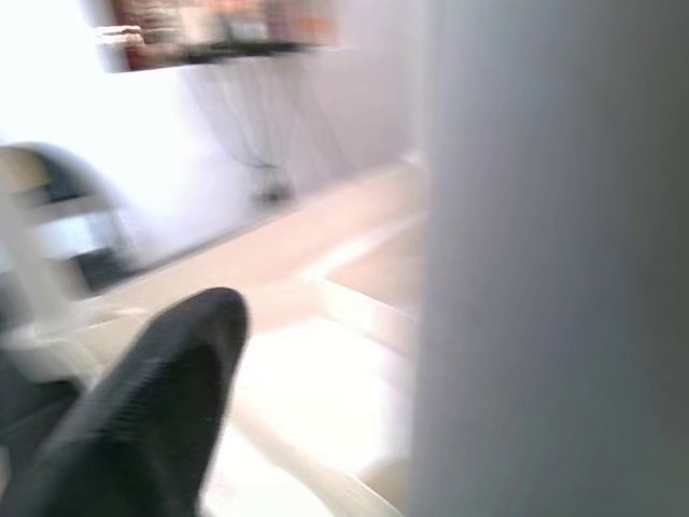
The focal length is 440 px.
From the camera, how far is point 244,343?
101 mm

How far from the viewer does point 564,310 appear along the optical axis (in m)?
0.105

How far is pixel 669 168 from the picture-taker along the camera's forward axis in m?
0.109

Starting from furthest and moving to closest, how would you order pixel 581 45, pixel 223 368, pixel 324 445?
pixel 324 445 > pixel 581 45 > pixel 223 368

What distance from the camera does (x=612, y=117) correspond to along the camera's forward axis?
107 millimetres

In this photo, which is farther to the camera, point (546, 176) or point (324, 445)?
point (324, 445)

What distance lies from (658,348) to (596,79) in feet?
0.224

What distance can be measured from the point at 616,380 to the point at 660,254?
0.031m

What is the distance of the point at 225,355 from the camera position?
8.4 cm

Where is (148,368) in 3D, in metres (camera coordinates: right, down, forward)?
(-0.031, 0.018, 0.067)

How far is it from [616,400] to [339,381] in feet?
0.668

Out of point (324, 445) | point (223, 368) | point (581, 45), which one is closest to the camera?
point (223, 368)

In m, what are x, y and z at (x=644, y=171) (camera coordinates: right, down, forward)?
(0.073, -0.020, 0.106)

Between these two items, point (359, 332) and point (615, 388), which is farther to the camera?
point (359, 332)

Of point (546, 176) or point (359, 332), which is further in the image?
point (359, 332)

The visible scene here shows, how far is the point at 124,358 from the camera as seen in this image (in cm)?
7.2

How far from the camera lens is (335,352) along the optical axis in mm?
298

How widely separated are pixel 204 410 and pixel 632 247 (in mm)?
101

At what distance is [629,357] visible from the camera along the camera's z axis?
0.284 ft

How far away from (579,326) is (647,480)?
1.41 inches

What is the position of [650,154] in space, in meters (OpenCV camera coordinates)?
(0.075, -0.025, 0.107)

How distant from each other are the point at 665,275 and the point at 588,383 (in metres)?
0.029

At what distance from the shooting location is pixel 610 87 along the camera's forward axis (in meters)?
0.107
